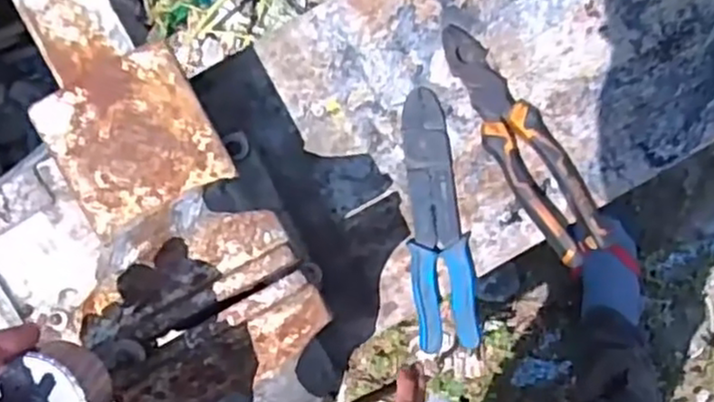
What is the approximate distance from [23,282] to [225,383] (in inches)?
11.64

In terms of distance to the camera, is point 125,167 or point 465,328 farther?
point 465,328

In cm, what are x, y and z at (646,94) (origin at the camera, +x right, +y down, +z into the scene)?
(26.2, -9.4, 61.2)

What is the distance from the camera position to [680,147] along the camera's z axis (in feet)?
1.98

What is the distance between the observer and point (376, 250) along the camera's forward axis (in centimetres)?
62.3

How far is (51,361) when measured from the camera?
33.2 centimetres

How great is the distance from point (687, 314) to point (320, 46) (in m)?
0.85

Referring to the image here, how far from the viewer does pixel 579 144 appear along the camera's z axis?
0.61 meters

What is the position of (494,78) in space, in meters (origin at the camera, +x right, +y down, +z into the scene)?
(0.123, -0.106, 0.612)

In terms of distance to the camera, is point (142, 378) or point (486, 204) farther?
point (486, 204)

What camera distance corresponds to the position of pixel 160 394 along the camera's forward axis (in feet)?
1.47

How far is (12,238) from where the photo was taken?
0.64 metres

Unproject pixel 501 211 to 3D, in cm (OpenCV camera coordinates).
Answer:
(13.2, 1.1, 61.4)

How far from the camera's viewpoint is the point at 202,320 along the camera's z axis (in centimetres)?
43.6

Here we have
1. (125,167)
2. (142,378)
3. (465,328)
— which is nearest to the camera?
(142,378)

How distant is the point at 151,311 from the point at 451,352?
0.81 m

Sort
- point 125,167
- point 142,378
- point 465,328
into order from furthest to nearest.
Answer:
point 465,328 > point 125,167 > point 142,378

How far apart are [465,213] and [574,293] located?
1.991 feet

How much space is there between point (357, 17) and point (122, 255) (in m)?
0.31

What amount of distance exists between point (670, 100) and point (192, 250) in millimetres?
436

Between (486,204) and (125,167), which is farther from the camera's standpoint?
(486,204)

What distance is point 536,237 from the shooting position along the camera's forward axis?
0.61 metres

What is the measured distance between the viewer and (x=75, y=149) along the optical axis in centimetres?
53.0
